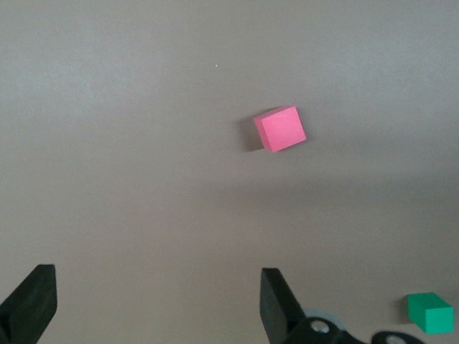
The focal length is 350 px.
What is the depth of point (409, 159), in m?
0.633
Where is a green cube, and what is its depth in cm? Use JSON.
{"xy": [430, 311], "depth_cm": 63.1}
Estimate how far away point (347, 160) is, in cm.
63.5
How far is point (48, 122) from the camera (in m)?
0.633
